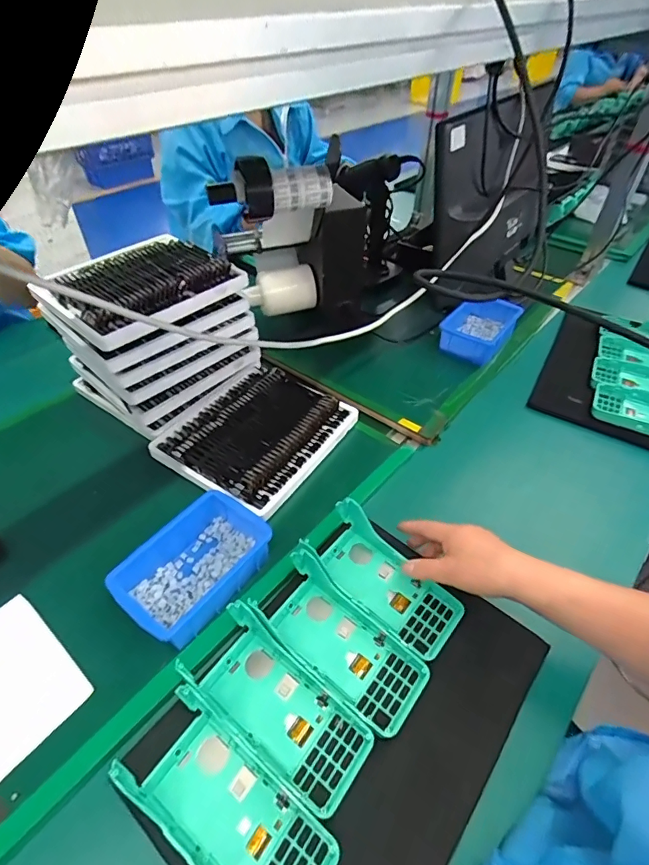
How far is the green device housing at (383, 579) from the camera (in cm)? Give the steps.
Edge pixels: (336, 508), (457, 625)
Real size ≈ 18.0 cm
Size in the image = √((457 − 336)² + (625 − 508)²) = 168 px
Focal length ≈ 450 px
Distance = focal length × real size / size in the image = 450 × 18.0 / 168 = 48.2 cm
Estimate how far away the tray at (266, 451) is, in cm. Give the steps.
Edge pixels: (149, 451), (357, 412)
Real size ≈ 30.2 cm
Size in the image = √((357 − 149)² + (451 − 412)²) = 212 px
Distance = focal length × real size / size in the image = 450 × 30.2 / 212 = 64.1 cm
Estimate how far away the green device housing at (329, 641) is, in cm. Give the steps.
Edge pixels: (249, 600), (392, 738)
Real size ≈ 18.9 cm
Size in the image = √((392 − 249)² + (738 − 600)²) = 199 px
Distance = focal length × real size / size in the image = 450 × 18.9 / 199 = 42.7 cm
